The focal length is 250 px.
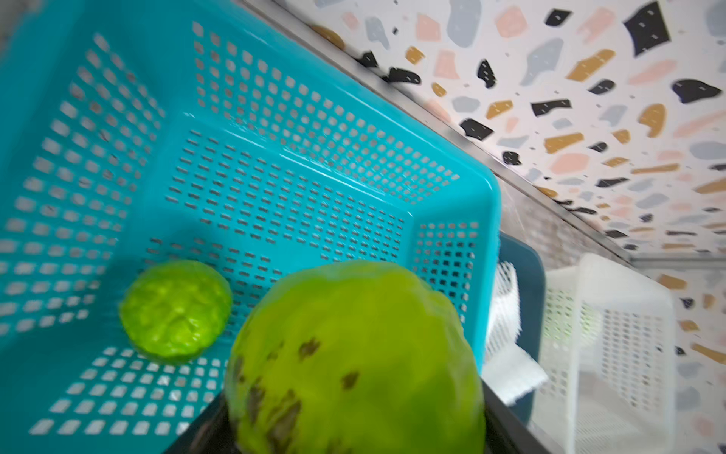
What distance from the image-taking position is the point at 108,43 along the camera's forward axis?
15.6 centimetres

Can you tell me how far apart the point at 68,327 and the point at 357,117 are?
253 mm

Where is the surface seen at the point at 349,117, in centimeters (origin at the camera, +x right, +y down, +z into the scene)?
(-0.8, -9.4, 21.5)

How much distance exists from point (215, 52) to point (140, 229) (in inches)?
5.65

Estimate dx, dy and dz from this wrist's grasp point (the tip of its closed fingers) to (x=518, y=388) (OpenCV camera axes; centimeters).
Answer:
(16.6, 9.8, 17.0)

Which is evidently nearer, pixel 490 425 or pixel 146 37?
pixel 490 425

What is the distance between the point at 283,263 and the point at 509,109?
348 millimetres

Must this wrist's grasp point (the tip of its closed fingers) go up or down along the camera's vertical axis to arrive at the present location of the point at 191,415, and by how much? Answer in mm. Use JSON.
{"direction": "down", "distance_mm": 64}

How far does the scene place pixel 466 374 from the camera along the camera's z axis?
0.067m

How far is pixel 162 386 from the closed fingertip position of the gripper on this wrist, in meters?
0.173

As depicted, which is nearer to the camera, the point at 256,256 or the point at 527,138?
the point at 256,256

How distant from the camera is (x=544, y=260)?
1.531 ft

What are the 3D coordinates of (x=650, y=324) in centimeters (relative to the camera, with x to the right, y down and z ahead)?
(55.1, 15.5, 47.9)

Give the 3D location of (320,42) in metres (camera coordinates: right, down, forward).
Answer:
(-0.045, -0.215, 0.301)

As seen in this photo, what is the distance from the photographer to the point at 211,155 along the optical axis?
0.236 metres

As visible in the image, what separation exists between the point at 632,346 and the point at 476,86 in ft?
1.841

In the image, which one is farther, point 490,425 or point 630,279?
point 630,279

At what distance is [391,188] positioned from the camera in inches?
11.77

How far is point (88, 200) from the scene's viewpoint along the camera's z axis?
169mm

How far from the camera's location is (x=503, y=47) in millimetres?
269

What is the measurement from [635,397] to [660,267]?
0.354 metres

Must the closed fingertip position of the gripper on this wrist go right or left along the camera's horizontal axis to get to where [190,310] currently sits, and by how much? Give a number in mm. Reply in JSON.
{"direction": "left", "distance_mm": 116}

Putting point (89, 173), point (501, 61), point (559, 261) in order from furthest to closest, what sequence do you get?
point (559, 261), point (501, 61), point (89, 173)

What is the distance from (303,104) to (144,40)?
0.107 meters

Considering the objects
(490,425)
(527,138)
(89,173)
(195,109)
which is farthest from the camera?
(527,138)

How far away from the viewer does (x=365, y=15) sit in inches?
10.59

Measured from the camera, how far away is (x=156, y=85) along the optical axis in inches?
7.82
